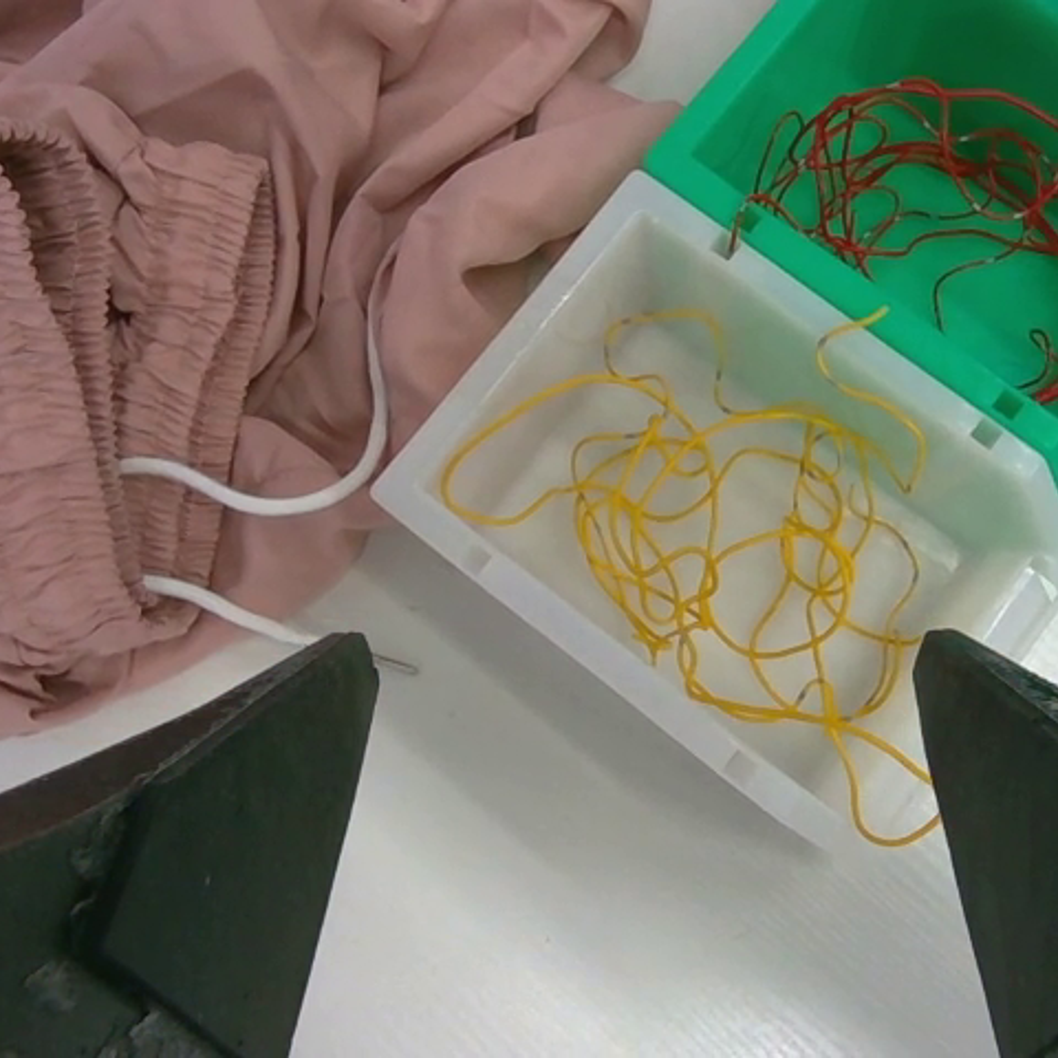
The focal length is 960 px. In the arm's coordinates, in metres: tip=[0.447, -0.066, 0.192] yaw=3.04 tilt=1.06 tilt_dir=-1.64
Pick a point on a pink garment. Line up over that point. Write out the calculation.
Pink garment: at (122, 197)
Spot straight below the gripper: (667, 671)
Error right in the picture ≈ -0.167 m
Error up in the picture ≈ 0.145 m
Picture right, in the arm's axes = (cos(yaw), sin(yaw)) = (cos(3.04), sin(3.04)) = (-0.995, 0.101)
Picture up, in the arm's axes = (-sin(yaw), cos(yaw)) = (-0.101, -0.995)
Move = error right × picture right + error up × picture up = -0.167 × (-0.995, 0.101) + 0.145 × (-0.101, -0.995) = (0.152, -0.161) m
Target = tip + move = (0.447, -0.066) + (0.152, -0.161) = (0.599, -0.227) m
Distance to move = √(0.152² + (-0.161)²) = 0.221 m
Lined up before the move (within 0.02 m)? 0.221 ≥ 0.02, so no
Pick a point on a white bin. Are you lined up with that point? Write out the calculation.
White bin: at (979, 516)
Spot straight below the gripper: (667, 671)
Error right in the picture ≈ 0.099 m
Error up in the picture ≈ 0.049 m
Picture right, in the arm's axes = (cos(yaw), sin(yaw)) = (cos(3.04), sin(3.04)) = (-0.995, 0.101)
Picture up, in the arm's axes = (-sin(yaw), cos(yaw)) = (-0.101, -0.995)
Move = error right × picture right + error up × picture up = 0.099 × (-0.995, 0.101) + 0.049 × (-0.101, -0.995) = (-0.103, -0.039) m
Target = tip + move = (0.447, -0.066) + (-0.103, -0.039) = (0.344, -0.105) m
Distance to move = √((-0.103)² + (-0.039)²) = 0.110 m
Lined up (within 0.02 m)? 0.110 ≥ 0.02, so no
